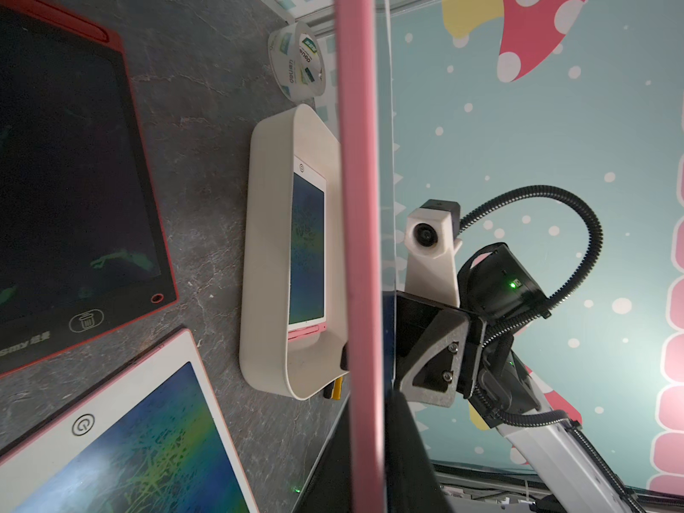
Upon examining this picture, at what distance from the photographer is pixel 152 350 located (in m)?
0.28

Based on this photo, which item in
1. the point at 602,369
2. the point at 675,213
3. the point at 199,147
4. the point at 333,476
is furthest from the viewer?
the point at 602,369

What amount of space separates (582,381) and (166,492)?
28.62 inches

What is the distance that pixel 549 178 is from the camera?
511 millimetres

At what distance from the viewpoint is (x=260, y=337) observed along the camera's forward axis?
13.71 inches

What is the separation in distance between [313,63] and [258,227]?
11.35 inches

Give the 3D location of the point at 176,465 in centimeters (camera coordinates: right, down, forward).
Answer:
(-15.7, 18.8, 29.2)

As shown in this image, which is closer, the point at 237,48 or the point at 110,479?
the point at 110,479

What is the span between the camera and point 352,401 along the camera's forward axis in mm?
62

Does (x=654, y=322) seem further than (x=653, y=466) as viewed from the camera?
No

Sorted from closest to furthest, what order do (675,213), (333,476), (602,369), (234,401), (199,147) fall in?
(333,476) < (199,147) < (234,401) < (675,213) < (602,369)

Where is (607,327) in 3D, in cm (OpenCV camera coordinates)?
(52.5, 13.1, 52.8)

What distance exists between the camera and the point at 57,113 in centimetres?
21.4

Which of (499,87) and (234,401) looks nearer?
(234,401)

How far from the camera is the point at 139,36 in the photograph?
0.27 m

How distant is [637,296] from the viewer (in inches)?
19.60

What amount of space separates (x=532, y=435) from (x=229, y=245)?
1.334 ft

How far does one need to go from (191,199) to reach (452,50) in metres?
0.53

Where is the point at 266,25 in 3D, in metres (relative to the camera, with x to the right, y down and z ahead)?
(-0.116, -0.339, 0.451)

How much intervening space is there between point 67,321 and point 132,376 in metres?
0.07

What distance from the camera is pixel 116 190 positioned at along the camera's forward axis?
0.813ft

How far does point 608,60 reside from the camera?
44.0 cm

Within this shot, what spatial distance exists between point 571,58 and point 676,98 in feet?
0.56
